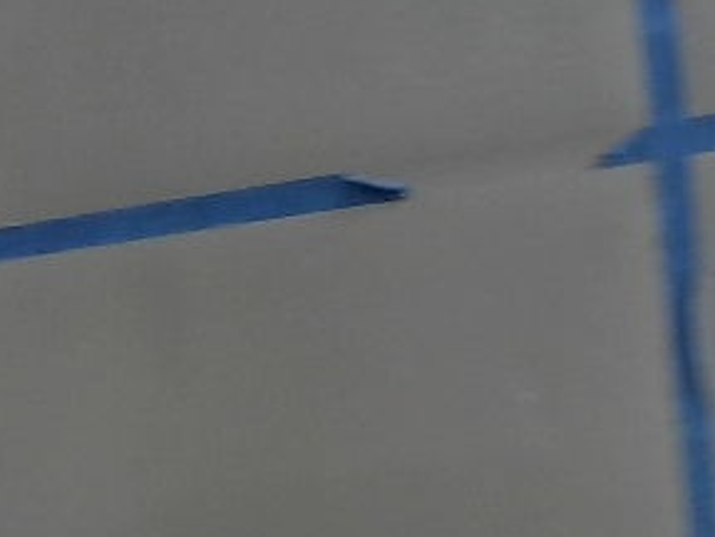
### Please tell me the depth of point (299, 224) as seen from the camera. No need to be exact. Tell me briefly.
That's 33 cm.

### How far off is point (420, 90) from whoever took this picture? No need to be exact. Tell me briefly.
The depth is 33 cm.

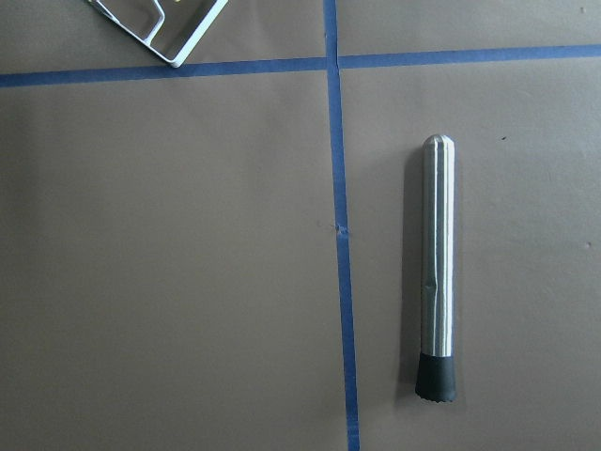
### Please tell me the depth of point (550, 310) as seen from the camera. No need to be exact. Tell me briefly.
That's 37 cm.

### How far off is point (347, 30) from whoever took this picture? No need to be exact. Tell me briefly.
The depth is 34 cm.

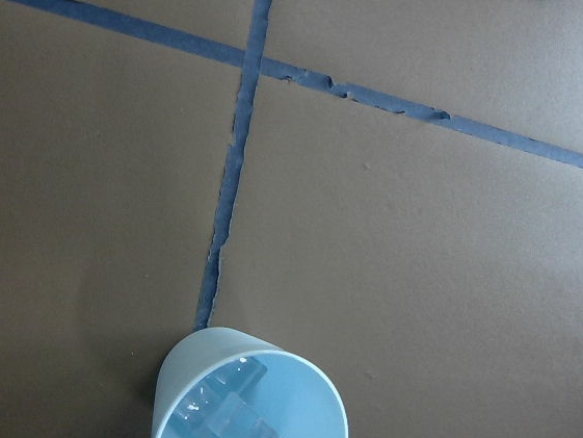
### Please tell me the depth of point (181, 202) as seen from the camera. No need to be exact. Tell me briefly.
That's 25 cm.

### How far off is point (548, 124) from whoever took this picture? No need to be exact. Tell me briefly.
The depth is 34 cm.

